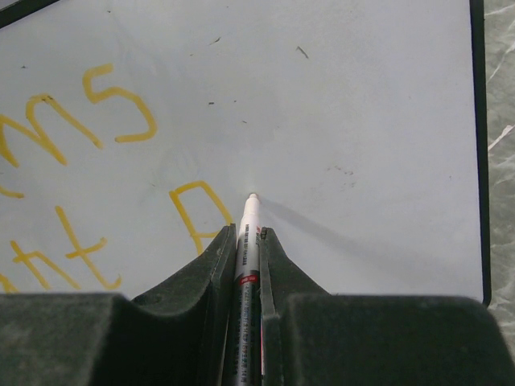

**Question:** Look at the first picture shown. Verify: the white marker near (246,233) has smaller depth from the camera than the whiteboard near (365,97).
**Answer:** Yes

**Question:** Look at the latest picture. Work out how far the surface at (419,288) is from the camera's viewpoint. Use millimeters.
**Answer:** 246

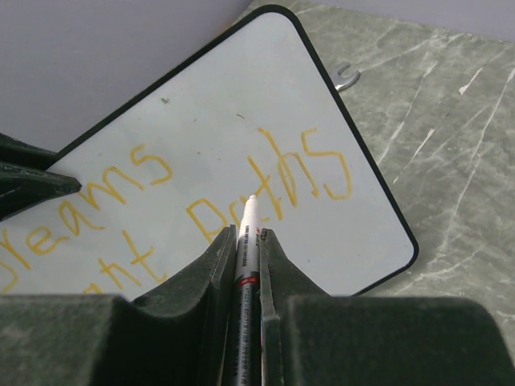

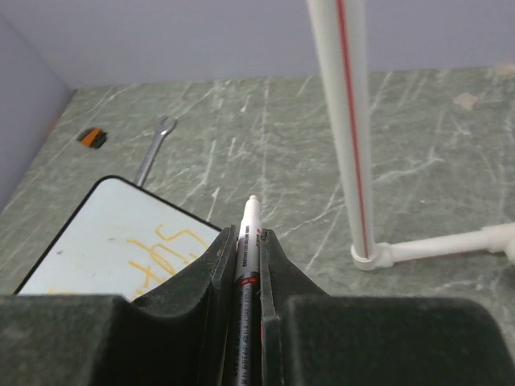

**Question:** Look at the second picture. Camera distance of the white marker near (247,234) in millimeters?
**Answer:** 134

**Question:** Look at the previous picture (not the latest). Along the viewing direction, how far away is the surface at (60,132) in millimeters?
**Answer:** 670

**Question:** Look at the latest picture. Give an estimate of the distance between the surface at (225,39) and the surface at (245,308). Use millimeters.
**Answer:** 671

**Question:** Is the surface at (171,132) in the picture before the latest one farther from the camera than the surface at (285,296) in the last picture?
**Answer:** Yes

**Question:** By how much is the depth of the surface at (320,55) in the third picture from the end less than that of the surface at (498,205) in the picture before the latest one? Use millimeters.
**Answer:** 217

